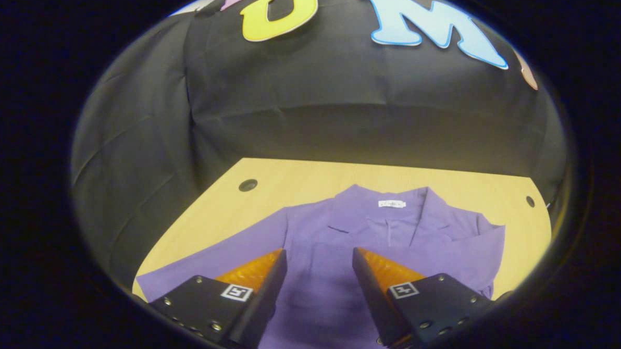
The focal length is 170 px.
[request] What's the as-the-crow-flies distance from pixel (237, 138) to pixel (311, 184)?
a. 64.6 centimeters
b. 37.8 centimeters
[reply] b. 37.8 centimeters
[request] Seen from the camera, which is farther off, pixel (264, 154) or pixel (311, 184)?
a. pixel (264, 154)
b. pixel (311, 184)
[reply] a. pixel (264, 154)
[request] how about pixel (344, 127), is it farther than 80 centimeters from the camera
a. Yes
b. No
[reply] b. No
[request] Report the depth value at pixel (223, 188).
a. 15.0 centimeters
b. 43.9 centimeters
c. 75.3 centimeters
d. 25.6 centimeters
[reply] b. 43.9 centimeters
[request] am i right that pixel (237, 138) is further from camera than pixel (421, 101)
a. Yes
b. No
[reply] a. Yes
